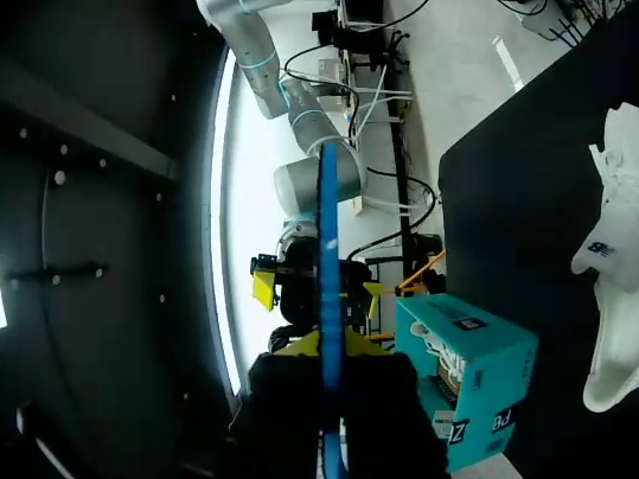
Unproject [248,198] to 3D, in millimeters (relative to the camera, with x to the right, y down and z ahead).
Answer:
(-959, -550, 3246)

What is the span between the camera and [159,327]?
8.875ft

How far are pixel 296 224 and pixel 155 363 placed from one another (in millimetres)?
3367

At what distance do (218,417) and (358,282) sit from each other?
436.6cm

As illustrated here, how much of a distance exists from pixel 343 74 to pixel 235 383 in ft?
15.023

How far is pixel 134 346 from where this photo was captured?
217.4cm

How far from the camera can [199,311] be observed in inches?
121.32

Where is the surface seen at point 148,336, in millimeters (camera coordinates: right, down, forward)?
(-2200, 1220, 2471)

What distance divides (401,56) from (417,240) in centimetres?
243.7

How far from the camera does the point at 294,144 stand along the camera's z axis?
10.560ft

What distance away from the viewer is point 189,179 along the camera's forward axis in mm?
3039

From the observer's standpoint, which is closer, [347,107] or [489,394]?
[489,394]

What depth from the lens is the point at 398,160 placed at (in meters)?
3.188

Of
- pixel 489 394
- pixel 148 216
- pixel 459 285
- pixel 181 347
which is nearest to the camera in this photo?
pixel 489 394

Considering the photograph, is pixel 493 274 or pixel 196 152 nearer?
pixel 493 274

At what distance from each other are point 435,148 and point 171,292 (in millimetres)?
3742

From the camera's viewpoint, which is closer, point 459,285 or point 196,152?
point 459,285

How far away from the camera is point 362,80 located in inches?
119.37

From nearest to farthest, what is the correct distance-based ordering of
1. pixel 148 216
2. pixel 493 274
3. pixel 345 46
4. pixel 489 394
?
pixel 489 394 → pixel 493 274 → pixel 345 46 → pixel 148 216

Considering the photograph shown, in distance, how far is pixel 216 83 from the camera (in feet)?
9.982

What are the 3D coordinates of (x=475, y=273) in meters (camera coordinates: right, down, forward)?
(0.357, 0.077, 0.488)

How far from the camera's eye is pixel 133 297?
2338 mm

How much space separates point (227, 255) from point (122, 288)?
4.977 ft
